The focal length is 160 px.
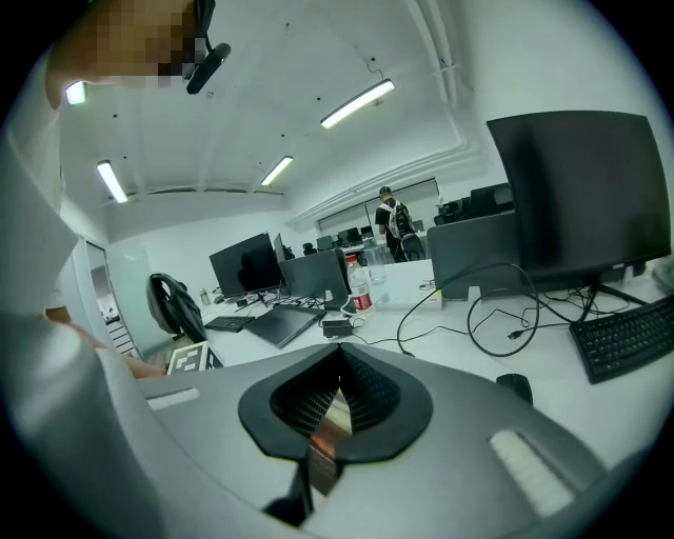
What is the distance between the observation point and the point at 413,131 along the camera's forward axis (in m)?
2.452

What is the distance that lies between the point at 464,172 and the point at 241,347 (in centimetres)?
398.3

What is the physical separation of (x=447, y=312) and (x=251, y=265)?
1.095 meters

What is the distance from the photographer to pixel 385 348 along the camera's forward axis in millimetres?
364

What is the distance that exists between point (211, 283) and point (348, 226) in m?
4.025

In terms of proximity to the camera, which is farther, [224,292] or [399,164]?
[399,164]

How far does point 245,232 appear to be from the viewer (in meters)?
4.135

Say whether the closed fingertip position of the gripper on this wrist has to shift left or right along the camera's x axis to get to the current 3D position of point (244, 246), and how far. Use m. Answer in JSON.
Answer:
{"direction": "left", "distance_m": 0.626}

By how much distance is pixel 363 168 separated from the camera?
338.8cm

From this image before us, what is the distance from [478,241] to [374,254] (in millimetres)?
507

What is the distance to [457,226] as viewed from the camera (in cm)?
38.2

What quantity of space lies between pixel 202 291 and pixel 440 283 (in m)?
2.354

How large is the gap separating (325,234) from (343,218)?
929mm

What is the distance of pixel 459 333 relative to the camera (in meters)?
0.318

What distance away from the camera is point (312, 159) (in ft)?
12.416

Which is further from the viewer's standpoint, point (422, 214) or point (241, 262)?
point (422, 214)

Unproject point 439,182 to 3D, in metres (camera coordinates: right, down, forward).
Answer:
(2.059, -1.693, 2.713)

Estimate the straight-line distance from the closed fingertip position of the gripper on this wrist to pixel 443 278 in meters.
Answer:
0.485

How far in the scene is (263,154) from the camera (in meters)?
3.038

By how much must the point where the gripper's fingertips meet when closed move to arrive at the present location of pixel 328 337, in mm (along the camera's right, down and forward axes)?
(-27, 166, 347)

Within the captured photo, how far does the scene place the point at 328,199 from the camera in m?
3.786

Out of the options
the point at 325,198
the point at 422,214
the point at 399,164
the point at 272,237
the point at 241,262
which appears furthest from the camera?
the point at 272,237

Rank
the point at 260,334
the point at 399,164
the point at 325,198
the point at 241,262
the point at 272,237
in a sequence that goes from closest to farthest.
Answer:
1. the point at 260,334
2. the point at 241,262
3. the point at 399,164
4. the point at 325,198
5. the point at 272,237

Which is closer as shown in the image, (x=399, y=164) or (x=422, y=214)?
(x=399, y=164)

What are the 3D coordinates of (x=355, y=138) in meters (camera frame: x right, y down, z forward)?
(0.389, -3.042, 3.194)

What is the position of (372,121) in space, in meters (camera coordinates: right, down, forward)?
(0.704, -3.059, 2.648)

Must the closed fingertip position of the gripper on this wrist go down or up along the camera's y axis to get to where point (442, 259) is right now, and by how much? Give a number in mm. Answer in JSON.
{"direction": "up", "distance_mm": 70}
